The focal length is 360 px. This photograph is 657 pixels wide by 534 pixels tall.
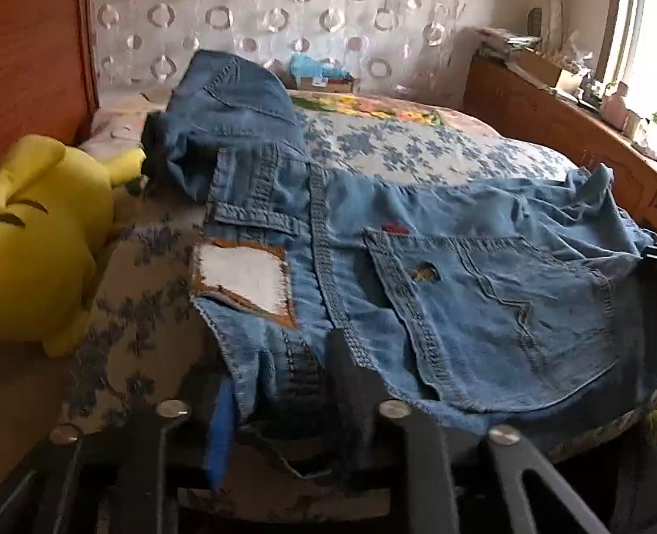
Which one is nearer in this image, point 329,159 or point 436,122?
point 329,159

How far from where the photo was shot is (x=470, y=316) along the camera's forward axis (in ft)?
0.642

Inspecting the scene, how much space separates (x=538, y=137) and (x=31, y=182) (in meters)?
1.999

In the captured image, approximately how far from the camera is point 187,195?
292 mm

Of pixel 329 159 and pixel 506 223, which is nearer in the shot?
pixel 506 223

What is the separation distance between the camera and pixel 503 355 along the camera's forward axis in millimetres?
174

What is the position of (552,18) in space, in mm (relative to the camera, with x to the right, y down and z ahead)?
(1356, -1387, 1444)

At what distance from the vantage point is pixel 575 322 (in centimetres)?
19.2

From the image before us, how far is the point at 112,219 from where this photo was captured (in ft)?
1.660

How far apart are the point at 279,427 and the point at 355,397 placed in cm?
4.6

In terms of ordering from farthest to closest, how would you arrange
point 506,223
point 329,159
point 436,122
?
point 436,122 > point 329,159 > point 506,223

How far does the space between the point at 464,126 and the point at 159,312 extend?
1475 millimetres

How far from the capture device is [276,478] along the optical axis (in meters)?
0.151

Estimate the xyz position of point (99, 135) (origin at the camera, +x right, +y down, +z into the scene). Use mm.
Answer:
(-565, -330, 737)

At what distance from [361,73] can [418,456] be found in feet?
7.124

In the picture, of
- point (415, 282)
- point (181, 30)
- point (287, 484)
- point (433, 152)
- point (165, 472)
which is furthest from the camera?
point (181, 30)

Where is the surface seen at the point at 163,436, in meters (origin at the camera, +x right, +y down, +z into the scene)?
(-0.034, 0.036, 0.065)

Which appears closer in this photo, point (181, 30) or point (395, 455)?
point (395, 455)

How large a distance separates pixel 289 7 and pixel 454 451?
6.795 feet

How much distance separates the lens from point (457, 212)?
288mm

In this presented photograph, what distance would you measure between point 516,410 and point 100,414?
0.203m

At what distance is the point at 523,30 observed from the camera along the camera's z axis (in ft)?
5.878

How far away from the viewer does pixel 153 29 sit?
1456 mm
